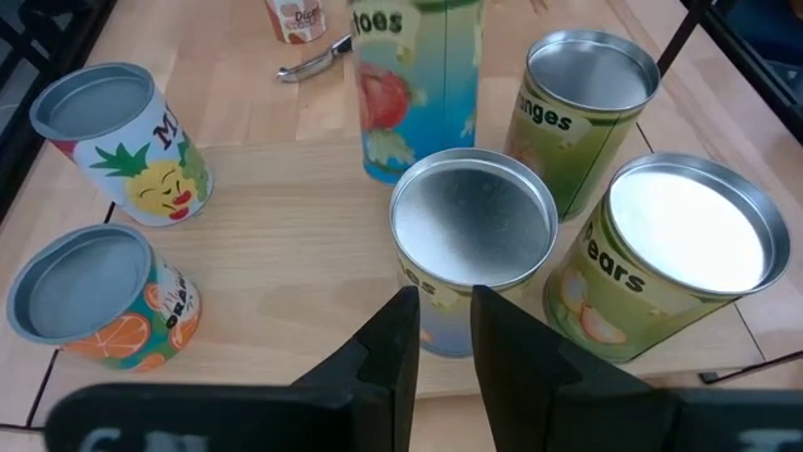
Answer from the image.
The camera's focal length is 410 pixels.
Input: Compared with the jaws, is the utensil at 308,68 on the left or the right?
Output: left
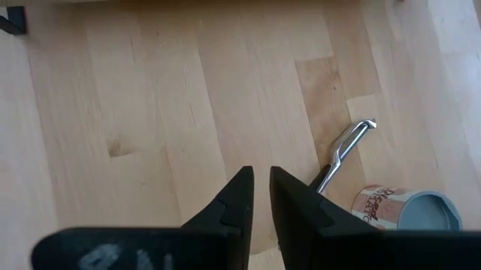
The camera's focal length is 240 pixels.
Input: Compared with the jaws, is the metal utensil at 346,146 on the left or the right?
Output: right
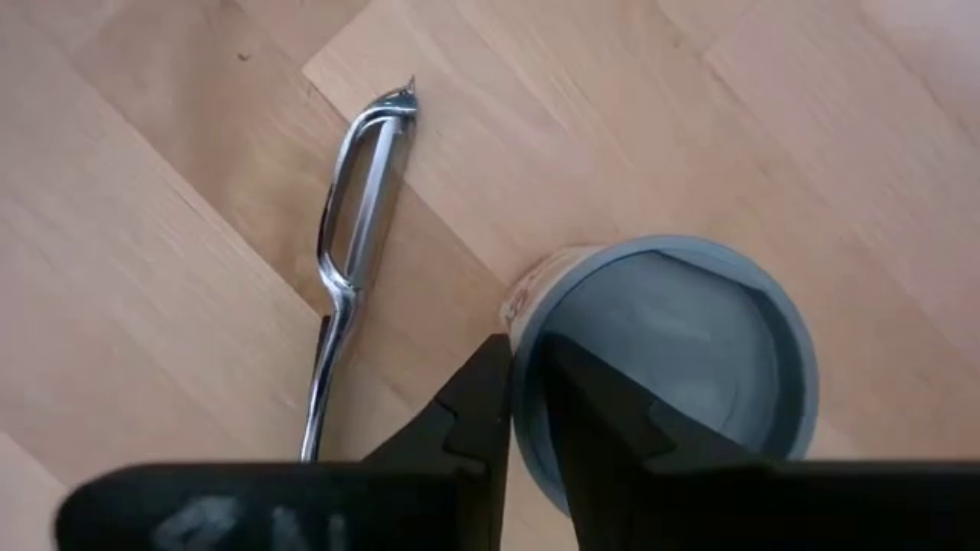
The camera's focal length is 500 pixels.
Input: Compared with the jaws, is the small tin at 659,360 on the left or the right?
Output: right
